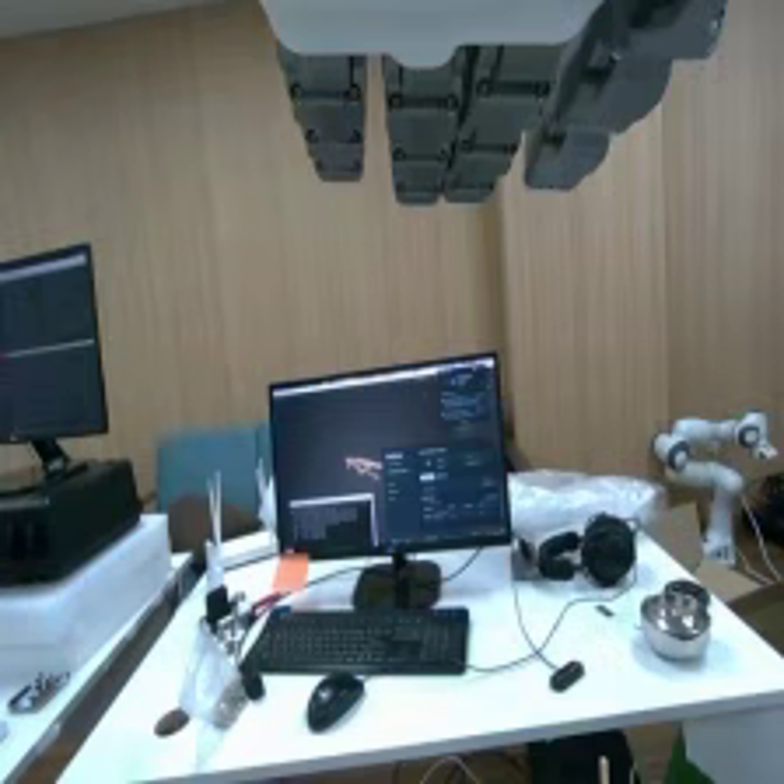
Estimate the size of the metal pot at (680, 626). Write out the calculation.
Real span ~ 10.8 cm
Opposite edges: (642, 626), (708, 626)
Apparent span = 708 - 642 = 66 px
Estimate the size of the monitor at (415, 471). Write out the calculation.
Real span ~ 52.5 cm
Opposite edges: (278, 481), (501, 466)
Apparent span = sqrt((501 - 278)**2 + (481 - 466)**2) = 224 px
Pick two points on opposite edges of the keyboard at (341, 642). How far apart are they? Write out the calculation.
Real span ~ 43.6 cm
Opposite edges: (257, 642), (467, 642)
Apparent span = 467 - 257 = 210 px
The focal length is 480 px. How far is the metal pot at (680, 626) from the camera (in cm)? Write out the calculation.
Depth = focal length * real span / apparent span = 480 * 10.8 / 66 = 78.5 cm
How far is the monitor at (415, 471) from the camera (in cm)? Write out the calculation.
Depth = focal length * real span / apparent span = 480 * 52.5 / 224 = 112.5 cm
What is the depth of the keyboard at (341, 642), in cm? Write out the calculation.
Depth = focal length * real span / apparent span = 480 * 43.6 / 210 = 99.7 cm
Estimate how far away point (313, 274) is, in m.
2.745
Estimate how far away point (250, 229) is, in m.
2.724
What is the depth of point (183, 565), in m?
1.430
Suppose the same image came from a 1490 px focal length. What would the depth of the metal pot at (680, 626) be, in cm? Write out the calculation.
Depth = focal length * real span / apparent span = 1490 * 10.8 / 66 = 243.8 cm
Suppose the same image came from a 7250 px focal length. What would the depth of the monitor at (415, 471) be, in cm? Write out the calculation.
Depth = focal length * real span / apparent span = 7250 * 52.5 / 224 = 1699.2 cm
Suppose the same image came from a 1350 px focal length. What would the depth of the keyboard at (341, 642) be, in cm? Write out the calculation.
Depth = focal length * real span / apparent span = 1350 * 43.6 / 210 = 280.3 cm
